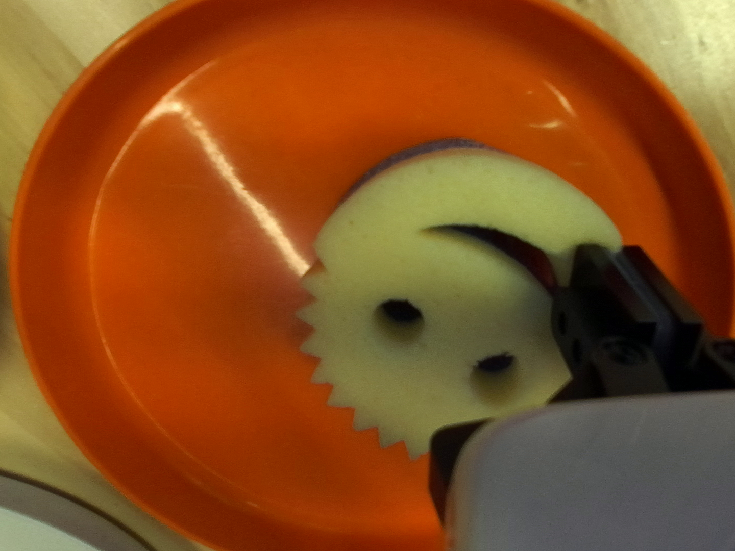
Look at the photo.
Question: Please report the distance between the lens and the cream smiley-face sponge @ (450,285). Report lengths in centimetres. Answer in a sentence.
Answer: In this image, the depth of the cream smiley-face sponge @ (450,285) is roughly 15.5cm.

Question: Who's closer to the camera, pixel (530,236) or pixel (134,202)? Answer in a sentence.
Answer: Between pixel (530,236) and pixel (134,202), the one that comes first in depth is pixel (530,236).

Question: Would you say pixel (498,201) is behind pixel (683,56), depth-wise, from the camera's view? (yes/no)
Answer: no

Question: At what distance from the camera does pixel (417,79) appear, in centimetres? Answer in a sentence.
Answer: In camera coordinates, pixel (417,79) has a depth of 17.2cm.

